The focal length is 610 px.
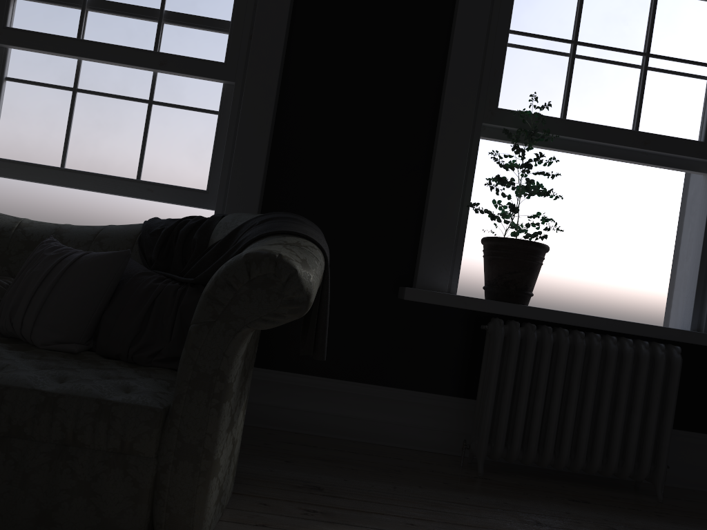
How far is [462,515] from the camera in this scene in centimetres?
255

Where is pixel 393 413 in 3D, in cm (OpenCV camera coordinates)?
(23, 78, 352)

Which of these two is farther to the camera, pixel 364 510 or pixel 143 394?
pixel 364 510

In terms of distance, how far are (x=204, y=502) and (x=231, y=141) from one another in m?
2.14

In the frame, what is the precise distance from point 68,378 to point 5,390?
0.19 meters

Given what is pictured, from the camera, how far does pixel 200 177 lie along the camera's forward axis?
11.4 ft

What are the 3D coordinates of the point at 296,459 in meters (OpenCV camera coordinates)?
(-0.28, 0.88, 2.96)

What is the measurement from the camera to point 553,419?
3.19m

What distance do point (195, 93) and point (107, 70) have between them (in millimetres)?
509

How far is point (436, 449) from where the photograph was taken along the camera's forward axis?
138 inches

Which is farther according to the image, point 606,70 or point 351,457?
point 606,70

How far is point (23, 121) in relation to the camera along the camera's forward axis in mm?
3454

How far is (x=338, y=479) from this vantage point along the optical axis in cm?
277

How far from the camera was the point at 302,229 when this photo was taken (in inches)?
89.5

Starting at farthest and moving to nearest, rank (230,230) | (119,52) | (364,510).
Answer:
(119,52) > (230,230) > (364,510)

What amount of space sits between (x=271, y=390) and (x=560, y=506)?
1626 mm

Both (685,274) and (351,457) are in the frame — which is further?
(685,274)

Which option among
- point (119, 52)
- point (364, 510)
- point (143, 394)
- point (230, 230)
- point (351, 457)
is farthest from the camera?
point (119, 52)

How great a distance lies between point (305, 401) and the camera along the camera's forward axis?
3.51m

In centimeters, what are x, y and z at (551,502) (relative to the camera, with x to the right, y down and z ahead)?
(94, 107, 291)

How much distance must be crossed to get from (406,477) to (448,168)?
1.67 m

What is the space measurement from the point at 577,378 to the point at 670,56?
196 centimetres

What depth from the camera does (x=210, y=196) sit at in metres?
3.46
